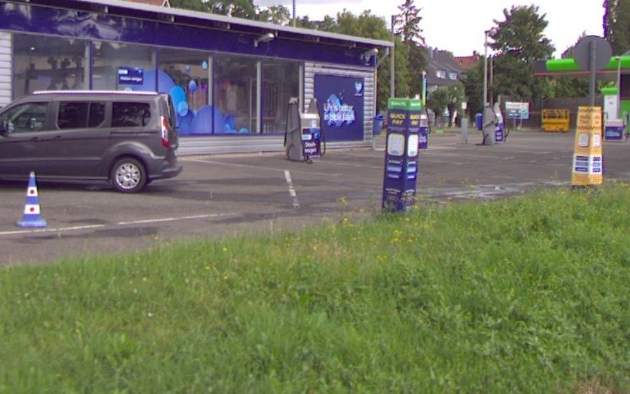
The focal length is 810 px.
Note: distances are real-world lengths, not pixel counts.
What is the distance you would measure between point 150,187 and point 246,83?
590 inches

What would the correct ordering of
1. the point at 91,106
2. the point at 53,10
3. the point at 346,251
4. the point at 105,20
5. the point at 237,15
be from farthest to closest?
1. the point at 237,15
2. the point at 105,20
3. the point at 53,10
4. the point at 91,106
5. the point at 346,251

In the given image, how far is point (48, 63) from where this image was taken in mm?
24617

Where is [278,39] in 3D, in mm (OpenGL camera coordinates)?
(-1234, 5001, -26856)

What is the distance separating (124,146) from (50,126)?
1407 mm

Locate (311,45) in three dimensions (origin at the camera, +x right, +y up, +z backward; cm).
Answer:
(-17, 511, -2856)

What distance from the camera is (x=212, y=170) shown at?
19569mm

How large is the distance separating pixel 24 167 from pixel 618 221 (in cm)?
958

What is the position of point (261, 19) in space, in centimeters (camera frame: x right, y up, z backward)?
(-168, 525, -2478)

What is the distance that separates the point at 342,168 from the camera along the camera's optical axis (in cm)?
2170

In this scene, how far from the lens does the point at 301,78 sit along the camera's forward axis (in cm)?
2845

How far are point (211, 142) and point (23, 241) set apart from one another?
16.0 meters

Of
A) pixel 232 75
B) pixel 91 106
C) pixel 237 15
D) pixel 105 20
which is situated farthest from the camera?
pixel 232 75

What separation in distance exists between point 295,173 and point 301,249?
12366 millimetres

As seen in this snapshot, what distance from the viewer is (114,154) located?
14223 millimetres

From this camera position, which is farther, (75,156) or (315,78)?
(315,78)

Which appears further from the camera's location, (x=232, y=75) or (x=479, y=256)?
(x=232, y=75)

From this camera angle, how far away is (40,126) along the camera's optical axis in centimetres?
1405

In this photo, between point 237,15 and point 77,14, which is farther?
point 237,15

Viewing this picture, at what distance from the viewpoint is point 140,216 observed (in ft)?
35.4

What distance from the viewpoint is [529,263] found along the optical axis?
256 inches

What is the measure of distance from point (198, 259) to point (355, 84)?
25161mm

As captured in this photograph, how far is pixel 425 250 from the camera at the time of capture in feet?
23.6
